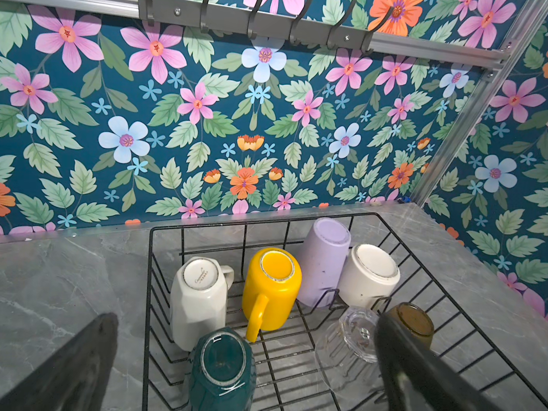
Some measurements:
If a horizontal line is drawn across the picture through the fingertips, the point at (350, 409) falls below it.
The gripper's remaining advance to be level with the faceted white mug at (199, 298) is 0.165 m.
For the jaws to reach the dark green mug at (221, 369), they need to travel 0.023 m to the left, 0.187 m down and 0.093 m forward.
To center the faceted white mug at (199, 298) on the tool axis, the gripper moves 0.054 m to the left and 0.178 m down.
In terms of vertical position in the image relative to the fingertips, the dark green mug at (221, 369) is further down.
